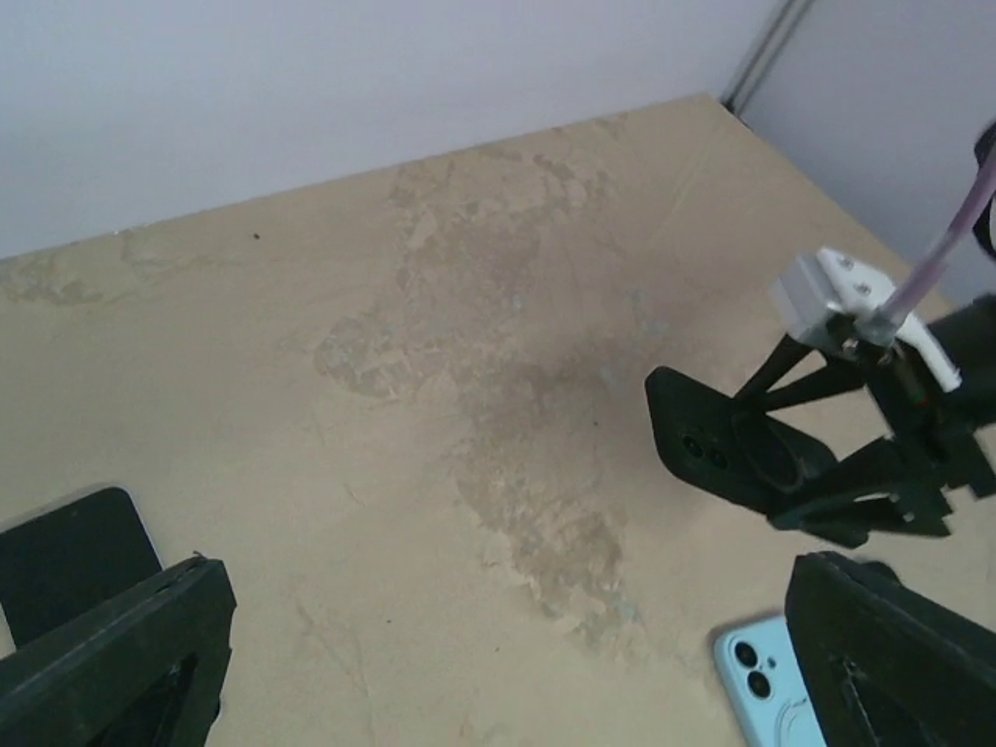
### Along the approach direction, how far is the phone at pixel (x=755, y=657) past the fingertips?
0.199 meters

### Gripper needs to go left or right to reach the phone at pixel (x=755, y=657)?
Right

